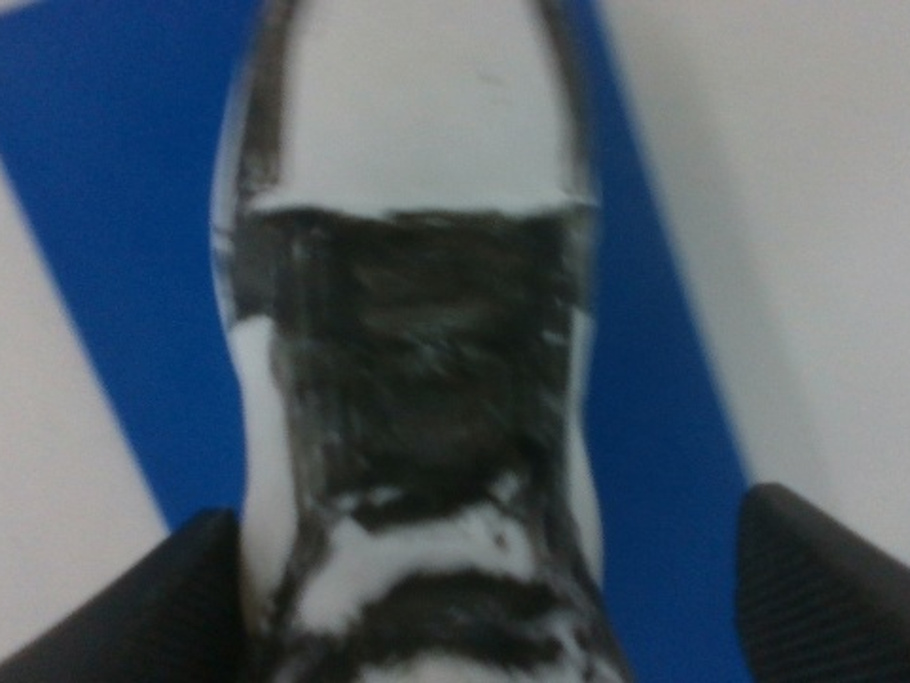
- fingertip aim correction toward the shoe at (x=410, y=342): Left: 11 mm, then up: 38 mm.
